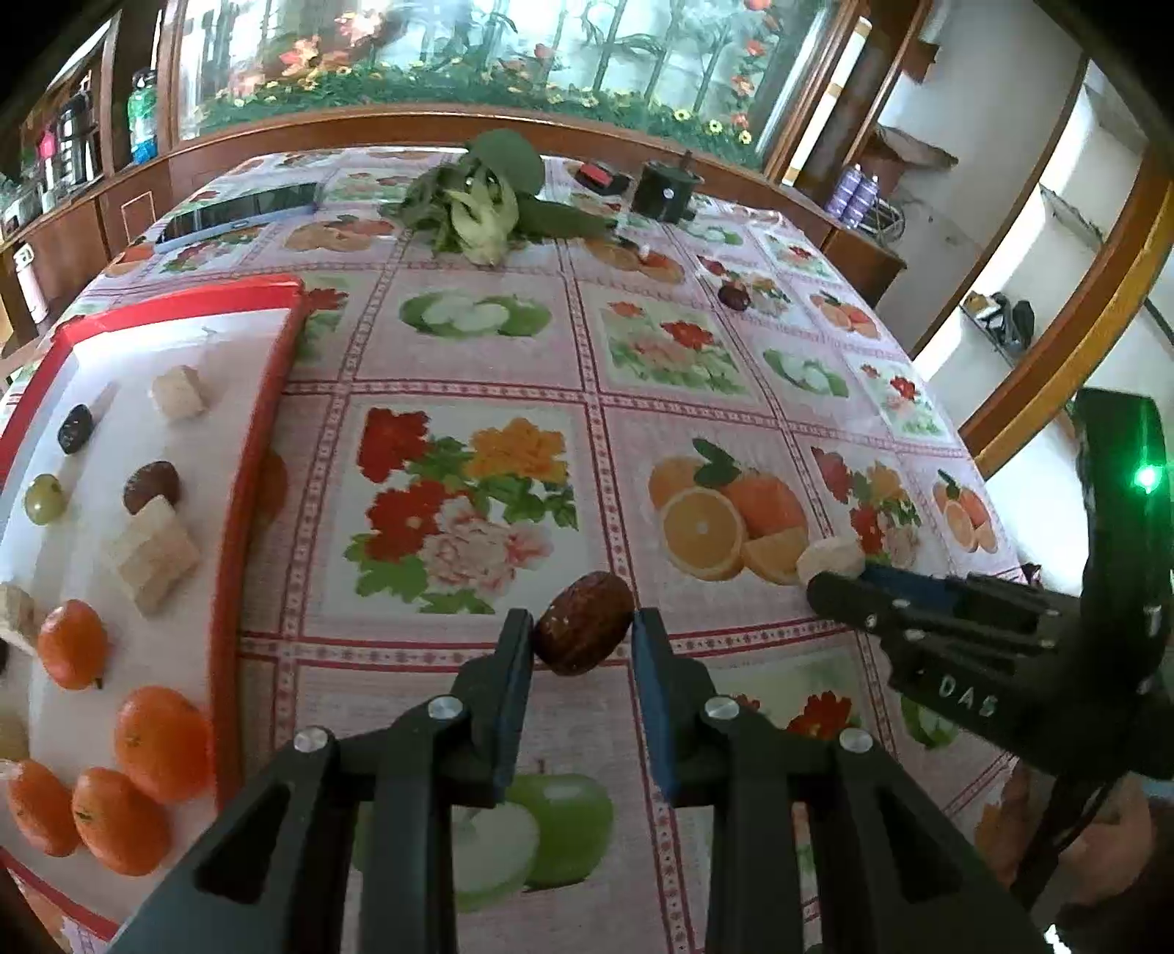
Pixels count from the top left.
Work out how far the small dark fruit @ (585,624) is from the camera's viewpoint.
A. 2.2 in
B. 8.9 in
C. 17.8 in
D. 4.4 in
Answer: D
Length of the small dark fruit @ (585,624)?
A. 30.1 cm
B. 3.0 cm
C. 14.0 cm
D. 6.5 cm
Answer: B
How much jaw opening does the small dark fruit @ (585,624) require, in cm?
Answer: 2.1 cm.
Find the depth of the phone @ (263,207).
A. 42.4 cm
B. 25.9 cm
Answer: B
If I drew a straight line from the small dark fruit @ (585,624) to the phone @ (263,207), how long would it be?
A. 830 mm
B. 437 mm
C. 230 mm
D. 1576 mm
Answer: B
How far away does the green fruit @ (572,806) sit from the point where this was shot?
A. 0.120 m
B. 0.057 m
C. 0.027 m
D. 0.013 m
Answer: A
